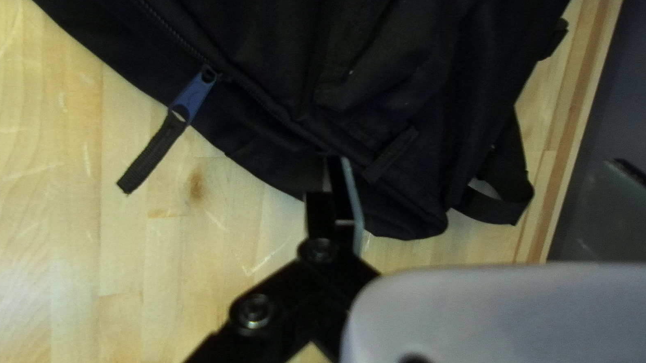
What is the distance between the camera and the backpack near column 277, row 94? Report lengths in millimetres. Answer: 247mm
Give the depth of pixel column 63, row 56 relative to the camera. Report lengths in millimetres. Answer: 231mm
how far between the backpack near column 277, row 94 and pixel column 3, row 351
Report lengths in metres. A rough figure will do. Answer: 0.24m
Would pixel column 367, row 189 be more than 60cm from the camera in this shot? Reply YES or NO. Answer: NO
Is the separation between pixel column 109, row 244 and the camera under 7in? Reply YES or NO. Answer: NO
